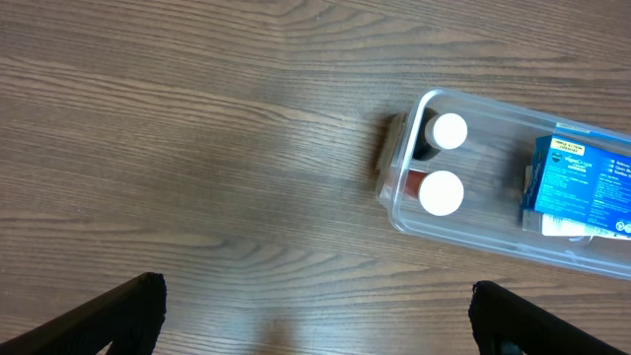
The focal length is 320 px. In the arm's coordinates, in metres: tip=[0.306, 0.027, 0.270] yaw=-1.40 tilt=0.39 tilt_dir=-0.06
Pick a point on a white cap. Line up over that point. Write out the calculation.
White cap: at (441, 190)
Spot straight below the gripper: (292, 189)
Offset right in the image ≈ 0.109 m
Offset up in the image ≈ 0.015 m
Image right, in the arm's axes = (cos(yaw), sin(yaw)) = (cos(-1.40), sin(-1.40)) = (0.170, -0.985)
Image up, in the arm's axes = (-sin(yaw), cos(yaw)) = (0.985, 0.170)
Move = offset right × image right + offset up × image up = 0.109 × (0.170, -0.985) + 0.015 × (0.985, 0.170) = (0.033, -0.105) m
Goal = tip + move = (0.306, 0.027) + (0.033, -0.105) = (0.339, -0.078) m
Distance to move = √(0.033² + (-0.105)²) = 0.110 m
Already lined up (within 0.02 m)? 0.110 ≥ 0.02, so no
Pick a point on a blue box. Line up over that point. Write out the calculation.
Blue box: at (579, 188)
Spot straight below the gripper: (292, 189)
Offset right in the image ≈ 0.297 m
Offset up in the image ≈ 0.010 m
Image right, in the arm's axes = (cos(yaw), sin(yaw)) = (cos(-1.40), sin(-1.40)) = (0.170, -0.985)
Image up, in the arm's axes = (-sin(yaw), cos(yaw)) = (0.985, 0.170)
Move = offset right × image right + offset up × image up = 0.297 × (0.170, -0.985) + 0.010 × (0.985, 0.170) = (0.060, -0.291) m
Goal = tip + move = (0.306, 0.027) + (0.060, -0.291) = (0.366, -0.264) m
Distance to move = √(0.060² + (-0.291)²) = 0.297 m
Already lined up (within 0.02 m)? 0.297 ≥ 0.02, so no
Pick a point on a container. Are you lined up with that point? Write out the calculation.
Container: at (489, 162)
Spot straight below the gripper: (292, 189)
Offset right in the image ≈ 0.241 m
Offset up in the image ≈ 0.034 m
Image right, in the arm's axes = (cos(yaw), sin(yaw)) = (cos(-1.40), sin(-1.40)) = (0.170, -0.985)
Image up, in the arm's axes = (-sin(yaw), cos(yaw)) = (0.985, 0.170)
Move = offset right × image right + offset up × image up = 0.241 × (0.170, -0.985) + 0.034 × (0.985, 0.170) = (0.074, -0.232) m
Goal = tip + move = (0.306, 0.027) + (0.074, -0.232) = (0.380, -0.205) m
Distance to move = √(0.074² + (-0.232)²) = 0.244 m
Lined up (within 0.02 m)? 0.244 ≥ 0.02, so no
